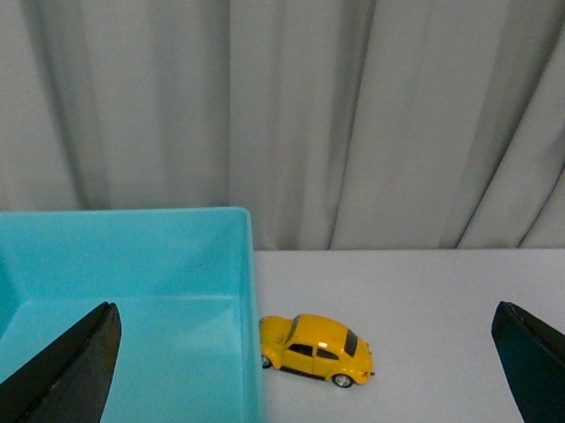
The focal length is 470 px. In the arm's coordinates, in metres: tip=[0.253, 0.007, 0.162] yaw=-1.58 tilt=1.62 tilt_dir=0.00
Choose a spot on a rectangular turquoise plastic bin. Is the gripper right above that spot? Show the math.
Rectangular turquoise plastic bin: pixel (184, 416)
Going straight down, the gripper lands: below the picture
Offset right in the picture ≈ -0.061 m
Offset up in the picture ≈ 0.164 m
Picture right, in the arm's axes = (cos(yaw), sin(yaw)) = (cos(-1.58), sin(-1.58)) = (-0.009, -1.000)
Picture up, in the arm's axes = (-sin(yaw), cos(yaw)) = (1.000, -0.009)
Move = offset right × picture right + offset up × picture up = -0.061 × (-0.009, -1.000) + 0.164 × (1.000, -0.009) = (0.165, 0.060) m
Target = tip + move = (0.253, 0.007) + (0.165, 0.060) = (0.418, 0.067) m
Length of the move = √(0.165² + 0.060²) = 0.176 m
Lined up (within 0.02 m)? 0.176 ≥ 0.02, so no
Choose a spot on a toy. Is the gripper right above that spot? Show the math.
Toy: pixel (313, 346)
Going straight down, the gripper lands: below the picture
Offset right in the picture ≈ 0.041 m
Offset up in the picture ≈ 0.203 m
Picture right, in the arm's axes = (cos(yaw), sin(yaw)) = (cos(-1.58), sin(-1.58)) = (-0.009, -1.000)
Picture up, in the arm's axes = (-sin(yaw), cos(yaw)) = (1.000, -0.009)
Move = offset right × picture right + offset up × picture up = 0.041 × (-0.009, -1.000) + 0.203 × (1.000, -0.009) = (0.203, -0.043) m
Target = tip + move = (0.253, 0.007) + (0.203, -0.043) = (0.456, -0.036) m
Length of the move = √(0.203² + (-0.043)²) = 0.208 m
Lined up (within 0.02 m)? 0.208 ≥ 0.02, so no
